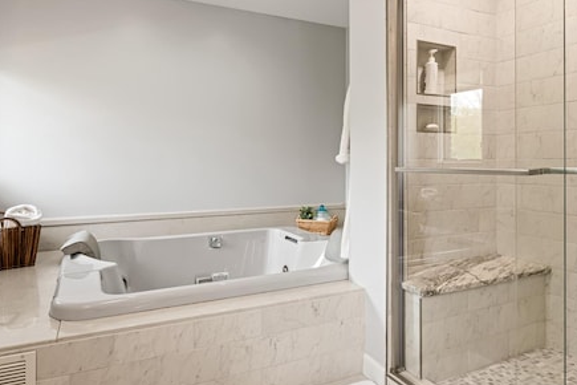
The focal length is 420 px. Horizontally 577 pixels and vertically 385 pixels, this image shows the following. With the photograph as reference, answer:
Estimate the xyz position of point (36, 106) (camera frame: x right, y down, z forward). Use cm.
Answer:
(-165, -56, 281)

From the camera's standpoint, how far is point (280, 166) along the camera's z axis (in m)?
3.54

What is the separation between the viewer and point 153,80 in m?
3.09

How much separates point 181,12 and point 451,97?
2.24 metres

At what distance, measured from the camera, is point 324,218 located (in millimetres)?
3245

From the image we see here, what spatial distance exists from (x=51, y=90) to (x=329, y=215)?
2172 millimetres

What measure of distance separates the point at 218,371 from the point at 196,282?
53.6 inches

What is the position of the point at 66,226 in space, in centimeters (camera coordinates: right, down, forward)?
(-149, 23, 290)

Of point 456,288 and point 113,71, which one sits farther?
point 113,71

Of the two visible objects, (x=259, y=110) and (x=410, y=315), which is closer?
(x=410, y=315)

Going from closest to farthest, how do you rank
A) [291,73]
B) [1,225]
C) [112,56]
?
1. [1,225]
2. [112,56]
3. [291,73]

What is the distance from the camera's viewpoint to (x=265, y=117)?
3.48 m

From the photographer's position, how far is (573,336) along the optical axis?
6.21 feet

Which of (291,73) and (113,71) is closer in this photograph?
(113,71)

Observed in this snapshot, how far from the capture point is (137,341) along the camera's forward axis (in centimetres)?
158

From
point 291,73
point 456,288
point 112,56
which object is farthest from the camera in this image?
point 291,73

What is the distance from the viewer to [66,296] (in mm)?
1731

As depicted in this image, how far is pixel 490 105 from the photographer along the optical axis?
5.66ft

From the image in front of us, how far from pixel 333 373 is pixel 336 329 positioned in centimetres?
20

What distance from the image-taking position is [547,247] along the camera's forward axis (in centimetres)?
167

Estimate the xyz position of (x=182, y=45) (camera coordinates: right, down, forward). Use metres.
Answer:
(-0.79, -1.11, 3.16)

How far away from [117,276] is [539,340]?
6.81 feet

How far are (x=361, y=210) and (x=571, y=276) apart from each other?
1025 millimetres
